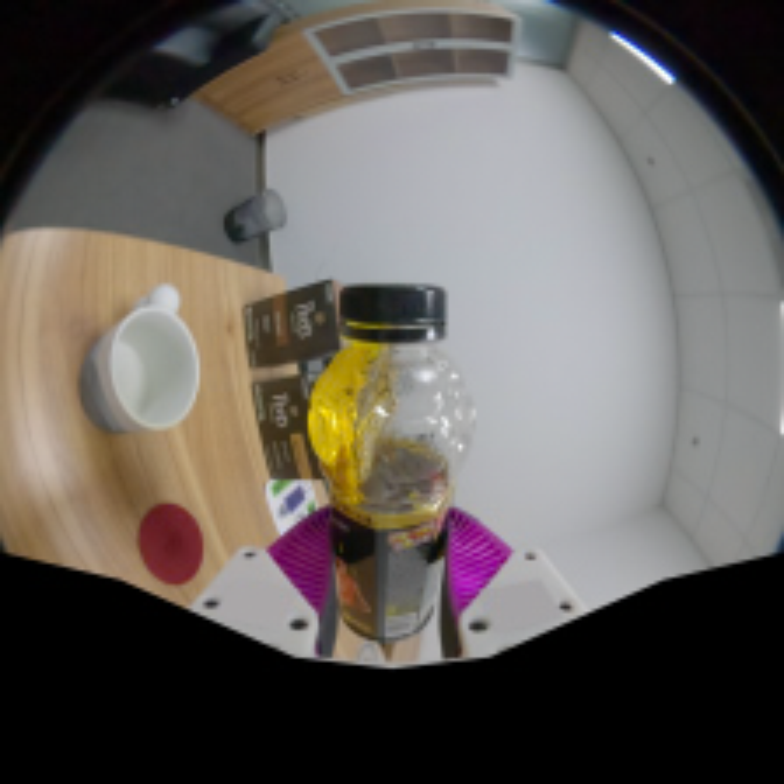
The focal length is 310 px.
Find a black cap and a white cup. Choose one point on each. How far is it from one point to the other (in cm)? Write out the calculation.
Black cap: at (390, 313), depth ~ 9.0 cm
White cup: at (145, 362), depth ~ 20.1 cm
Difference in the image plane ~ 21.9 cm
Depth difference = 20.1 - 9.0 = 11.1 cm
Distance = sqrt(difference in the image plane**2 + depth difference**2) = sqrt(21.9**2 + 11.1**2) = 24.6 cm
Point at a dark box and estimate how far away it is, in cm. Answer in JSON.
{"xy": [295, 334], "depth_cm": 39.2}
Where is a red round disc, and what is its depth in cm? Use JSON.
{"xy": [173, 537], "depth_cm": 21.7}
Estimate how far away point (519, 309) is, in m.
1.468
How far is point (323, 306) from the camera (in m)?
0.382
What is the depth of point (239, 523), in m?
0.331
